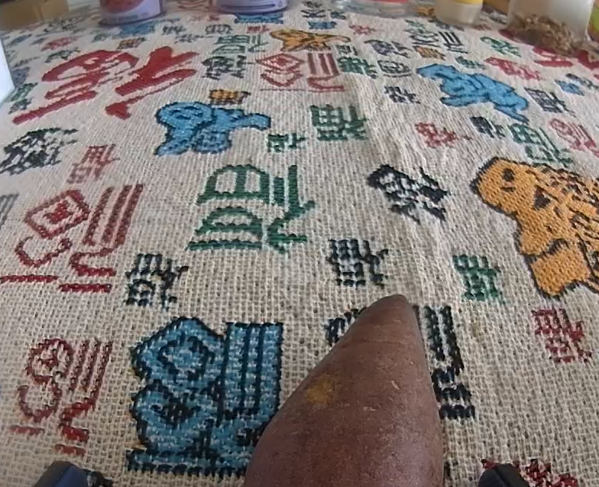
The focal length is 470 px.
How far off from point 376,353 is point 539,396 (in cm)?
6.4

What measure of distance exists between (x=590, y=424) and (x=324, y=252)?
4.15 inches

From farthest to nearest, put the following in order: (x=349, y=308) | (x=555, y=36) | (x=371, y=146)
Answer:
(x=555, y=36) → (x=371, y=146) → (x=349, y=308)

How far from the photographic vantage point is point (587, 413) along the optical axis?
0.118 metres

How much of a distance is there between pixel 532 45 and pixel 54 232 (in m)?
0.440

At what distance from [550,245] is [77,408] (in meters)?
0.180

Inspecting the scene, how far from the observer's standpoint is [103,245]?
0.167 meters

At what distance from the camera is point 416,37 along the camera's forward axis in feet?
1.162

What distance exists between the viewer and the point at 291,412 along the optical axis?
0.088 metres

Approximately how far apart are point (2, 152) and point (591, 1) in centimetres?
51.3

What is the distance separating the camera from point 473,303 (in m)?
0.149

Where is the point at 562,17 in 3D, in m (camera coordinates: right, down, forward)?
(0.256, -0.237, 0.377)

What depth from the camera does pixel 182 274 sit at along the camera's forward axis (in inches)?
6.12

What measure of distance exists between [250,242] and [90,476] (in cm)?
9.5

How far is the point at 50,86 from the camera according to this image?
288 mm

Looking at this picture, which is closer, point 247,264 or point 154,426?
point 154,426

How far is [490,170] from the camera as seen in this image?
0.210m

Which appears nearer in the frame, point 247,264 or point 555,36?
point 247,264

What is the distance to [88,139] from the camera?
0.746 ft

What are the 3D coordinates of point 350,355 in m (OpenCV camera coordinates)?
(0.011, 0.024, 0.098)

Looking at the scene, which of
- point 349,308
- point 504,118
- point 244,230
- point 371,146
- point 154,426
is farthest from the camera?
point 504,118

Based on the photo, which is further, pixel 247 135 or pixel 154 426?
pixel 247 135

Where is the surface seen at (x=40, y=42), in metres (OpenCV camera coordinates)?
(-0.244, -0.210, 0.384)
